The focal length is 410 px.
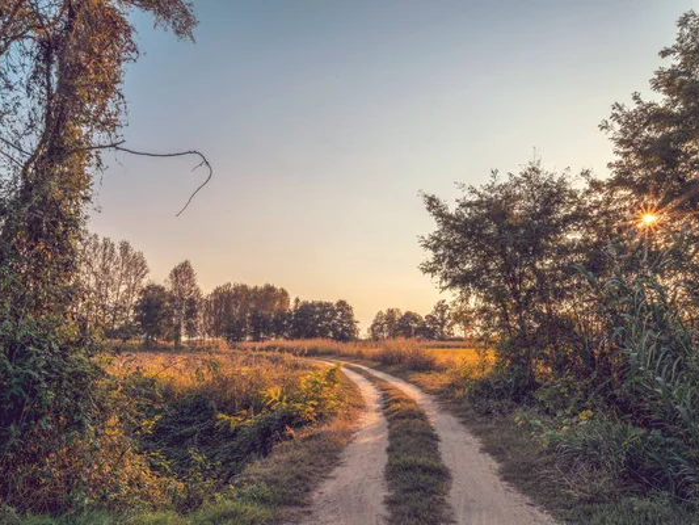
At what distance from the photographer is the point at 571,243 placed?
11629 mm

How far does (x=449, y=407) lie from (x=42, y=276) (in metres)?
10.8

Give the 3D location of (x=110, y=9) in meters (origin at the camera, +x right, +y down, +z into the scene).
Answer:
(-3.84, -4.06, 6.49)

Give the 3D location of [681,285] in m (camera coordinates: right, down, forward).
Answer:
(4.77, 0.33, 5.98)

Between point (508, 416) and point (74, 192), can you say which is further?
point (508, 416)

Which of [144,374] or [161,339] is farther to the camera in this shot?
[161,339]

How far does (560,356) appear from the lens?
9837mm

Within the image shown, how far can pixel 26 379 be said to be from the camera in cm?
460

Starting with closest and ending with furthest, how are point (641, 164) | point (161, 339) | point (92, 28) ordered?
1. point (92, 28)
2. point (161, 339)
3. point (641, 164)

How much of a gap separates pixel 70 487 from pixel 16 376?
4.87ft

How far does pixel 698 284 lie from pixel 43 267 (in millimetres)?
9033

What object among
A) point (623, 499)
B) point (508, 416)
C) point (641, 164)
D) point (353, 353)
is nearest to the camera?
point (623, 499)

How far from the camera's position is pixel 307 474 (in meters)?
6.87

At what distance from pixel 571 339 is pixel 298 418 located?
669cm

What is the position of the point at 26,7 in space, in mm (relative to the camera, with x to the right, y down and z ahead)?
(-4228, -3339, 5262)

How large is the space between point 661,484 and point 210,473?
25.2 feet

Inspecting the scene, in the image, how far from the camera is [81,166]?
19.5 ft

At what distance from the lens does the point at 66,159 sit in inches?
225

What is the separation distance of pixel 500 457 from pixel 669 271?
435 cm

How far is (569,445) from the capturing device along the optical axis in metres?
6.59

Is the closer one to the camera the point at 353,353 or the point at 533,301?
the point at 533,301

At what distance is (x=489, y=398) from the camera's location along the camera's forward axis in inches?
481

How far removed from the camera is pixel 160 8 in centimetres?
711
